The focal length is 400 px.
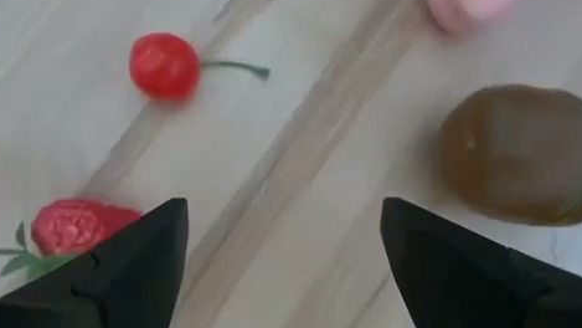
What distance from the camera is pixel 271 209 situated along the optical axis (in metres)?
0.160

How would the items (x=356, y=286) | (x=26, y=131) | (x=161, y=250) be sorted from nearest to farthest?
(x=161, y=250) < (x=26, y=131) < (x=356, y=286)

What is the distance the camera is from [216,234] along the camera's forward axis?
0.506 feet

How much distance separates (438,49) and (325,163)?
7.1 cm

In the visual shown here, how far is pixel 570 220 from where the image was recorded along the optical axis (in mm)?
151

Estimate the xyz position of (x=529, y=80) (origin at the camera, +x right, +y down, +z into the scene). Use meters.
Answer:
(0.107, -0.038, 0.190)

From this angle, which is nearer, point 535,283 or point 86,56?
point 535,283

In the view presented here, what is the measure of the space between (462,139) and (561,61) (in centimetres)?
8.8

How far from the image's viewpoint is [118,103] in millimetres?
145

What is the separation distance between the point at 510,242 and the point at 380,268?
62mm

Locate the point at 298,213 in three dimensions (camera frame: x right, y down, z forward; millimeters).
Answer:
(2, 19, 162)

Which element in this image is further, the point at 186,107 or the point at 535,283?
the point at 186,107

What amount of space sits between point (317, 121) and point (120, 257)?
109 mm

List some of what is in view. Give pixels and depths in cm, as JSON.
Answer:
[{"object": "brown kiwi", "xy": [535, 154], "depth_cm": 14.1}, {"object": "stem", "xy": [237, 65], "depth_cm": 15.6}, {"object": "strawberry", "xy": [75, 226], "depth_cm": 11.8}]

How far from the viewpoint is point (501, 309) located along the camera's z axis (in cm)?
6.7

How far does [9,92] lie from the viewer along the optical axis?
0.443 ft

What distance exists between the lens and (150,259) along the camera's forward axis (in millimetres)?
76

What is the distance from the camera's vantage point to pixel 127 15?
14.6 centimetres
